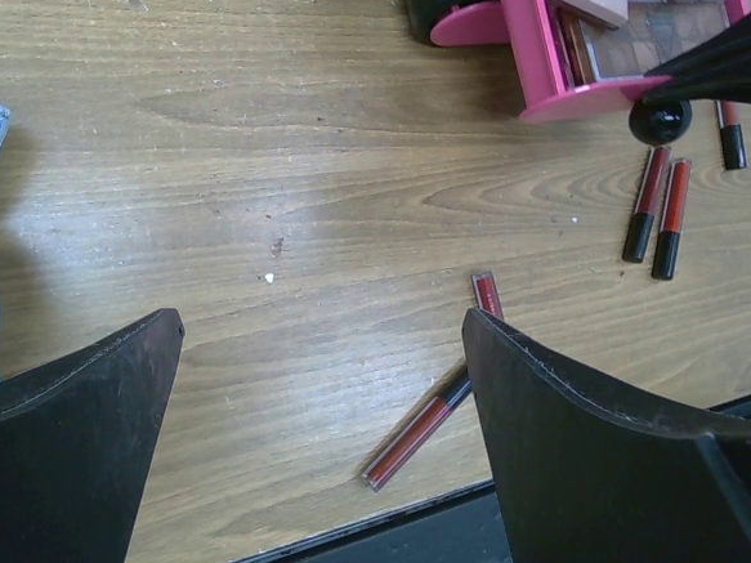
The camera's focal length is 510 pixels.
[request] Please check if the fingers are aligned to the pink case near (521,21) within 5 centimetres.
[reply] no
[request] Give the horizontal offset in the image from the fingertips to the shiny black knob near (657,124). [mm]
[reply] right by 179 millimetres
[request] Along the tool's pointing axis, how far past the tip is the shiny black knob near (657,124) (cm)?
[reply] 15.1 centimetres
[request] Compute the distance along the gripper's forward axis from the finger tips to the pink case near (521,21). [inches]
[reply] 6.9 inches
